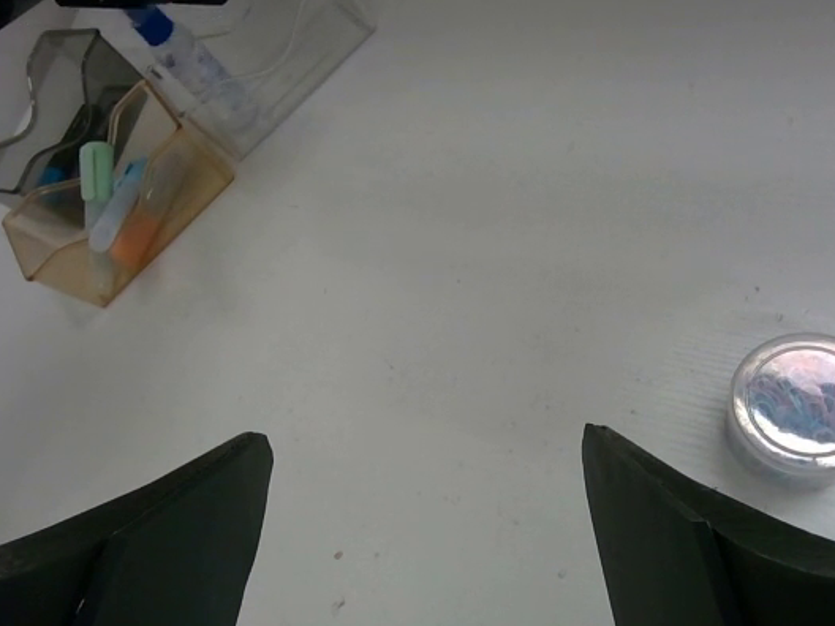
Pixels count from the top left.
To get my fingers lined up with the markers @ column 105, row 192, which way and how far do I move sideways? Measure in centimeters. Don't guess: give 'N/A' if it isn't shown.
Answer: 25.7 centimetres left
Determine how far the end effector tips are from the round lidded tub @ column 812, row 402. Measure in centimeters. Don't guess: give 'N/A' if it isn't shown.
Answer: 18.4 centimetres
